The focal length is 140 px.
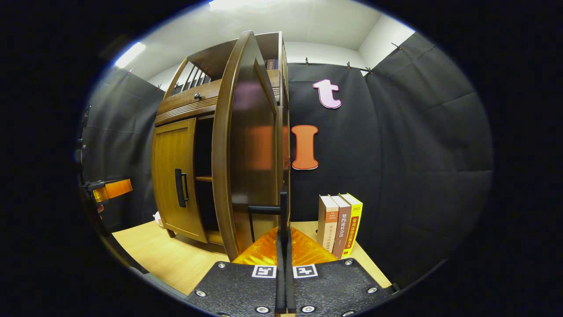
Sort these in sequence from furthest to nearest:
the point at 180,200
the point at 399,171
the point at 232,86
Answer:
the point at 399,171, the point at 180,200, the point at 232,86

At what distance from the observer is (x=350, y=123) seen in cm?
80.4

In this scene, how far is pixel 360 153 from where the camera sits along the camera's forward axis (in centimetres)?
79.6

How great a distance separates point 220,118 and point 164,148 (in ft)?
1.270

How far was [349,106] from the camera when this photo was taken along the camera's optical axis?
802mm

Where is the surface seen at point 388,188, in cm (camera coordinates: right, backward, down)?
(73.7, -75.8, 21.0)

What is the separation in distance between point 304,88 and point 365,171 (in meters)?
0.740

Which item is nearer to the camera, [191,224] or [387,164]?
[191,224]

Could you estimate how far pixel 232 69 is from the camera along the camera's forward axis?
0.109m

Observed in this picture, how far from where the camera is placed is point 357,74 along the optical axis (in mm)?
788

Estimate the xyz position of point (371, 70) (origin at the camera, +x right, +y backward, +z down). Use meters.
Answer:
(0.770, -0.777, -0.895)

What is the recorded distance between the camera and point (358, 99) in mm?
794

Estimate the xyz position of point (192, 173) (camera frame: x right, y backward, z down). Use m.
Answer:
(-0.241, -0.324, 0.034)

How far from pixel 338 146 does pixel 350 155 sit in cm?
9.7

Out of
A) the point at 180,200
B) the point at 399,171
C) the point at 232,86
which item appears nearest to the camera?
the point at 232,86

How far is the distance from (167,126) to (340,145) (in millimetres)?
875

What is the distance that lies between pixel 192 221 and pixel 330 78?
1.195 m

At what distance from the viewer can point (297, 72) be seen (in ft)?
2.724

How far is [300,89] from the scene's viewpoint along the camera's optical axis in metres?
0.829

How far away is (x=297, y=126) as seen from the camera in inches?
32.73

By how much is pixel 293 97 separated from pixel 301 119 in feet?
0.600

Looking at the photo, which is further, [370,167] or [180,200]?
[370,167]
